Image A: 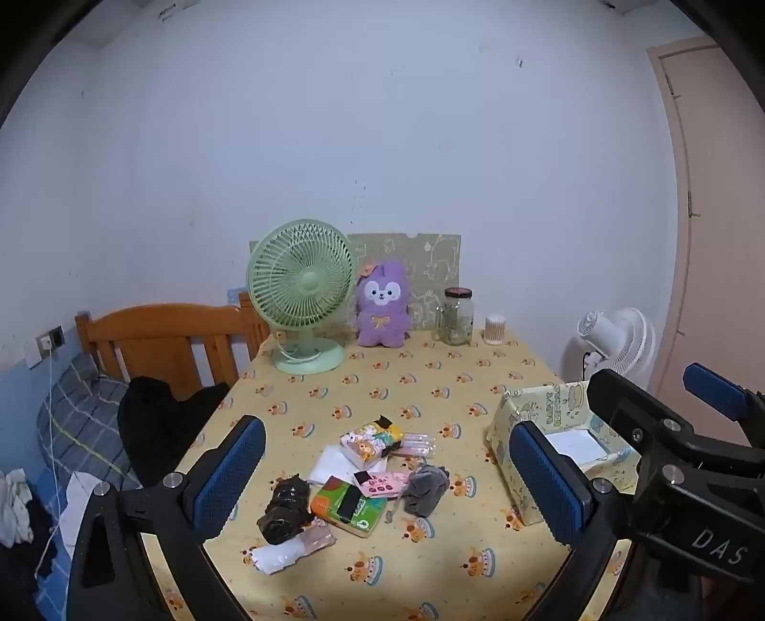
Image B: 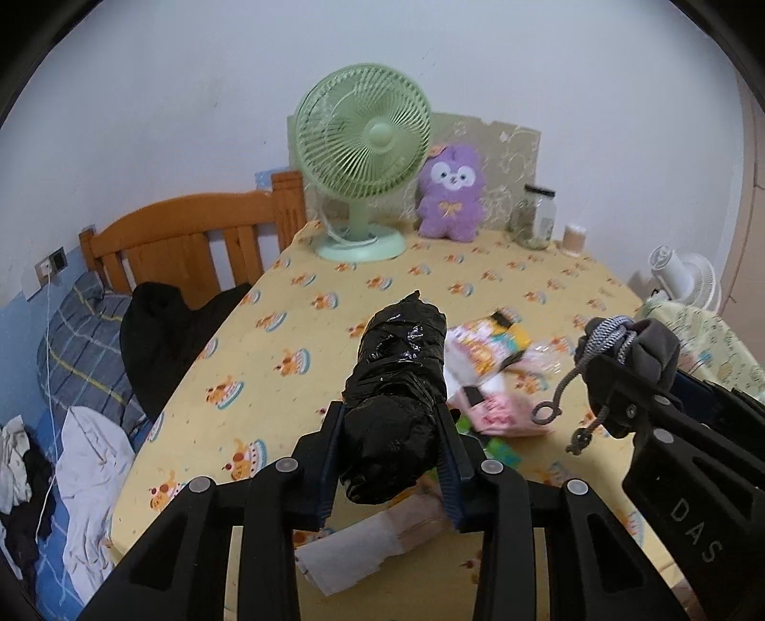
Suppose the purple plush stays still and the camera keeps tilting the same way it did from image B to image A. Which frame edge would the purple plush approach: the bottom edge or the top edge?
the bottom edge
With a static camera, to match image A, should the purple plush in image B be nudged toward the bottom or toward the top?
toward the bottom
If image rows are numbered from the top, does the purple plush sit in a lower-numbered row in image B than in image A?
yes
